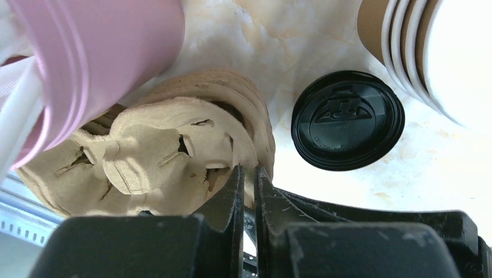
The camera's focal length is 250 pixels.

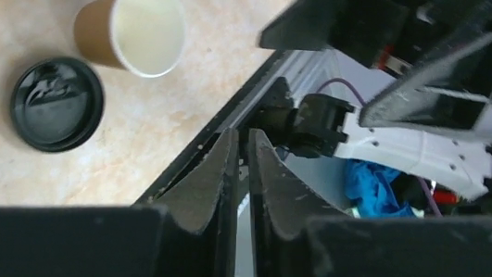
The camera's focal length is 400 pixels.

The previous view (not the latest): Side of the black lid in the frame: right.
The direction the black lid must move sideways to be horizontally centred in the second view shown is right.
